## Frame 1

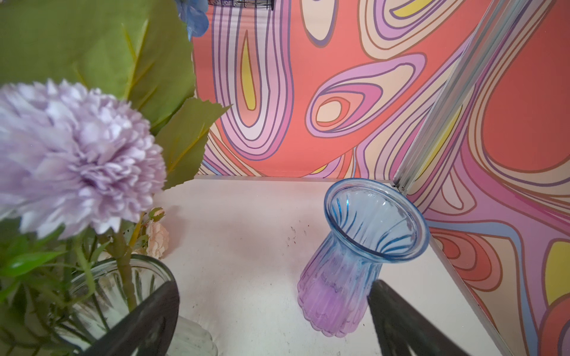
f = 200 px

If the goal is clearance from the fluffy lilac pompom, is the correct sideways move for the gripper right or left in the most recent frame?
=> Right
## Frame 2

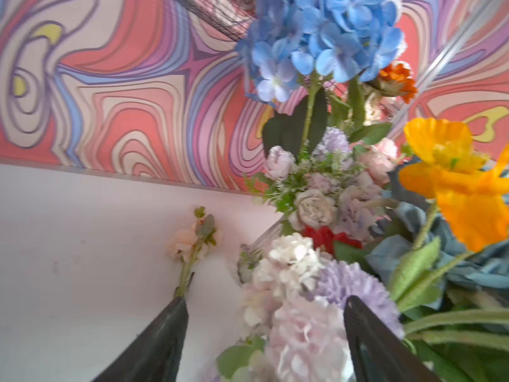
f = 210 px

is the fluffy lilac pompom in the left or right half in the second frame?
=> Right
